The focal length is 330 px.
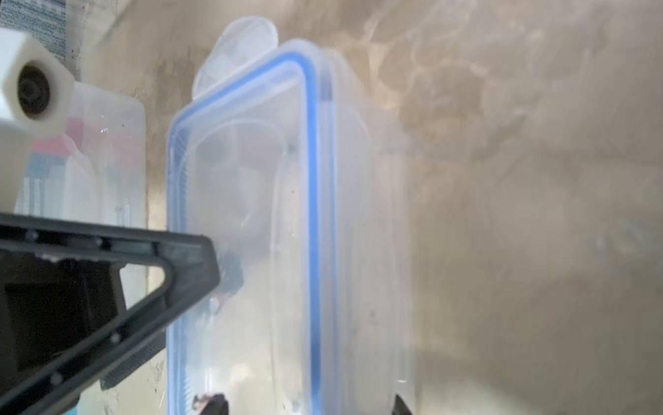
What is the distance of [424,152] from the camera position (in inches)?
4.90

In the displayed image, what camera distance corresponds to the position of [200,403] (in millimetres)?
127

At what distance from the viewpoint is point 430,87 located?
0.124 m

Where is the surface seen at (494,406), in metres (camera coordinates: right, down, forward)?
(0.051, 0.059, 0.107)

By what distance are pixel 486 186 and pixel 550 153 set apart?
1.8 cm

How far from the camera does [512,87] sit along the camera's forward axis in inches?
4.25

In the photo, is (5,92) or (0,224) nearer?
(0,224)

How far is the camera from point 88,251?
0.093 m

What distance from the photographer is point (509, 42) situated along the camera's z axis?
109 mm

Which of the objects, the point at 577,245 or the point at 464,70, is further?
the point at 464,70

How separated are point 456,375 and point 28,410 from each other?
0.126 metres

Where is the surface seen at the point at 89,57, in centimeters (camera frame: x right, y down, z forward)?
(-32.1, -18.3, 42.5)

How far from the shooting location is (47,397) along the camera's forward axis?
0.260 ft

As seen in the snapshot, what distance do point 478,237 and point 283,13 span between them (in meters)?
0.141

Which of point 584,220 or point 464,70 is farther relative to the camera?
point 464,70

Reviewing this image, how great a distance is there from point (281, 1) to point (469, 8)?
102mm

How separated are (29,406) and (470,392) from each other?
130 mm

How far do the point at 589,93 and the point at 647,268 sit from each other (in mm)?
44

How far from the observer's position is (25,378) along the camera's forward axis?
3.24 inches

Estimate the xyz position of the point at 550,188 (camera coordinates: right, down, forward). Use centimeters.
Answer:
(6.2, -0.5, 10.0)

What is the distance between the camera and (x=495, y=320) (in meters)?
0.108
